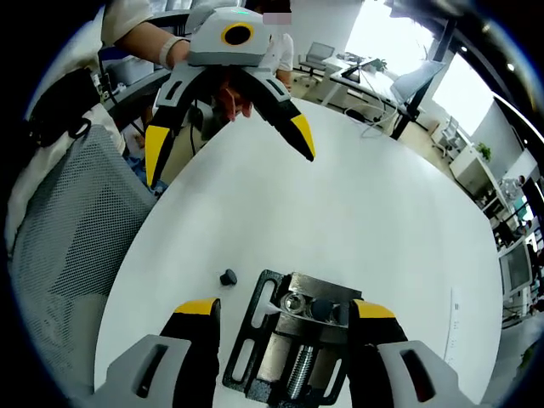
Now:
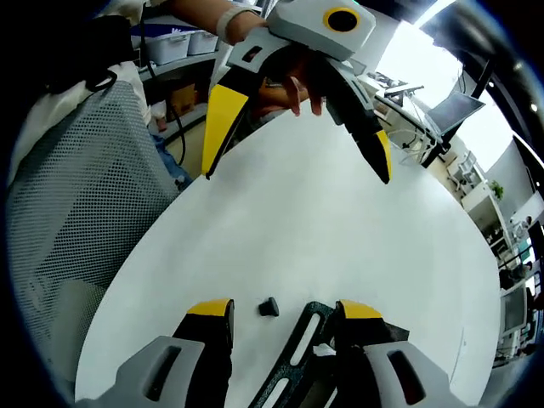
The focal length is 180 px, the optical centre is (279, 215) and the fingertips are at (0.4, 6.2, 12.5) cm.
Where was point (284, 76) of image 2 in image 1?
[219, 91]
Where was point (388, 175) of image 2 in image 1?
[312, 153]
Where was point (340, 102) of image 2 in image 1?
[260, 101]
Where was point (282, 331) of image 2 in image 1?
[243, 298]
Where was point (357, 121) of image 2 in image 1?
[276, 114]
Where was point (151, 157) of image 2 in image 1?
[131, 178]
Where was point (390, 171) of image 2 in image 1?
[313, 149]
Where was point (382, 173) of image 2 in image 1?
[306, 153]
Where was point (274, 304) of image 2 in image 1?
[231, 275]
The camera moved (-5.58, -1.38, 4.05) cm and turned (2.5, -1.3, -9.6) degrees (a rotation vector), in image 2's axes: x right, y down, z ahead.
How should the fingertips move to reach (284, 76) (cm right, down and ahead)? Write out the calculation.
Same point in image 1: (219, 91)
Lens distortion: too large to triangulate
Depth by eye ≈ 15.7 cm
Right of the camera ≈ 0.5 cm
Down from the camera ≈ -15.4 cm
From the fingertips = (right, down, depth) − fingertips = (0.5, -15.4, 15.7) − (0.4, 6.2, 12.5) = (0.1, -21.6, 3.2) cm
Would the fingertips close on that exact spot? no
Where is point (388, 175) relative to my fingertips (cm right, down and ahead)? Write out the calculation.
Same point in image 1: (312, 153)
Lens distortion: too large to triangulate
Depth by eye ≈ 14.2 cm
Right of the camera ≈ 10.1 cm
Down from the camera ≈ -3.7 cm
From the fingertips = (right, down, depth) − fingertips = (10.1, -3.7, 14.2) − (0.4, 6.2, 12.5) = (9.7, -9.9, 1.7) cm
Would the fingertips close on that exact spot? no
